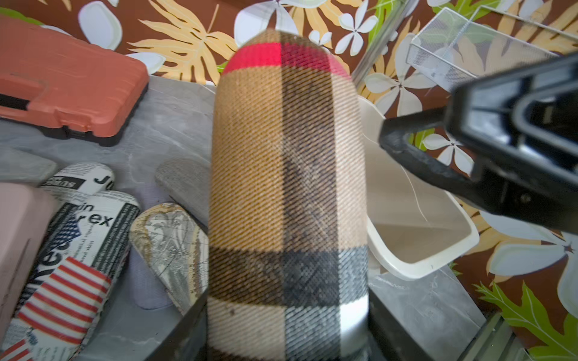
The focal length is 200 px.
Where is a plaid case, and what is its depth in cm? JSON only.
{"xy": [287, 301], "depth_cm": 5.8}
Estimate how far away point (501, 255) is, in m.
0.462
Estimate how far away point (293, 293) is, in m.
0.059
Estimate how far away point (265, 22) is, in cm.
51.5
